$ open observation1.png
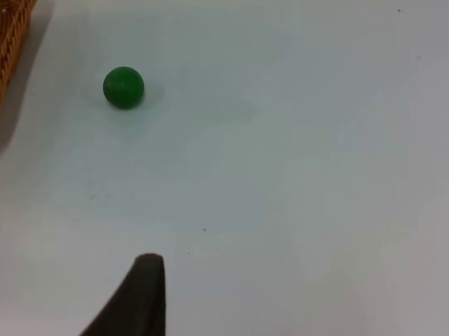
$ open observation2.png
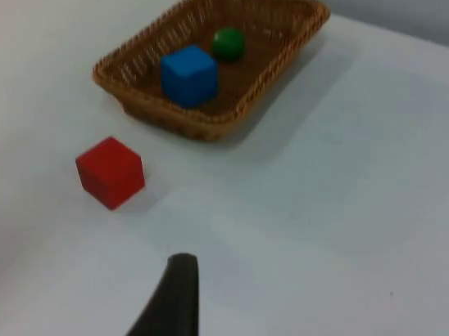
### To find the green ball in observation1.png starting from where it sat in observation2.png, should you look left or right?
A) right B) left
B

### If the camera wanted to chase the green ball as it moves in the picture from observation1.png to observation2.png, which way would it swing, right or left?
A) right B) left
A

